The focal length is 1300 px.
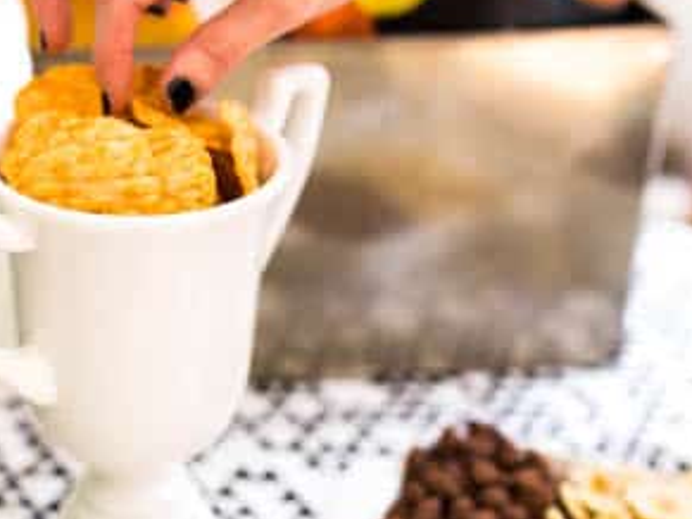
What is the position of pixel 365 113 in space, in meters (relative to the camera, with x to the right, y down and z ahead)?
(0.01, -0.09, 0.84)

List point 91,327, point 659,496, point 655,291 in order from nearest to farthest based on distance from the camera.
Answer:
point 91,327 < point 659,496 < point 655,291

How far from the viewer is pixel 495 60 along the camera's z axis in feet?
2.78

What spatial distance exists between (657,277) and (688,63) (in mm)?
571

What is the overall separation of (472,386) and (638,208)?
0.55ft

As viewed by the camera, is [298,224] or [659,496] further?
[298,224]

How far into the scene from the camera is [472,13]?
2.84ft

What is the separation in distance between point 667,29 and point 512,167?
0.13 meters

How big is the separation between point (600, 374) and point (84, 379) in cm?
46

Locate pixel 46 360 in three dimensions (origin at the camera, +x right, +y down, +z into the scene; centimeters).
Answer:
(-14, 5, 60)

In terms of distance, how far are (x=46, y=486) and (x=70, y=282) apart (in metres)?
0.26

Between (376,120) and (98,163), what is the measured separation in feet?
1.03

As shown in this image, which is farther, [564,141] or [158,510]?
[564,141]

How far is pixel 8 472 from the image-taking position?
31.2 inches

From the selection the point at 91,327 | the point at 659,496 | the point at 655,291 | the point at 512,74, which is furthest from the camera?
the point at 655,291

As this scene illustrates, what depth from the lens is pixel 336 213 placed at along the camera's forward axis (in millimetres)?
861

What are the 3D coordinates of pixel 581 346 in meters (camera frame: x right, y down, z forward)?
(0.17, 0.06, 0.95)

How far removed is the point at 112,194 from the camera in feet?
1.84

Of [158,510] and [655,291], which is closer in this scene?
[158,510]

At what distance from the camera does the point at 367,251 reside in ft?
2.88

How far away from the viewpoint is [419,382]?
92 cm

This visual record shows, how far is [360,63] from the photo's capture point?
82 cm

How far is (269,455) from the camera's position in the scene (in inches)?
32.4
